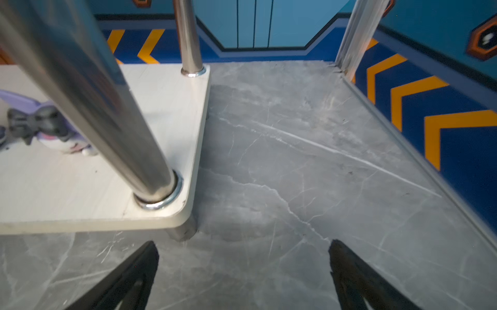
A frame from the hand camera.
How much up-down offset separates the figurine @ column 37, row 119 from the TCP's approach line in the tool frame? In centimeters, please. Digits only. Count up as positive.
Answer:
+5.9
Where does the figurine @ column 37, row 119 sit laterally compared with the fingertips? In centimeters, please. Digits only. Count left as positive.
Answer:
+11.8
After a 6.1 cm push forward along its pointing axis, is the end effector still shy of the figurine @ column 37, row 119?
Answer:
nope
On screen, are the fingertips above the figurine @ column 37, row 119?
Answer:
nope
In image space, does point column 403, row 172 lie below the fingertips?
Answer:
nope
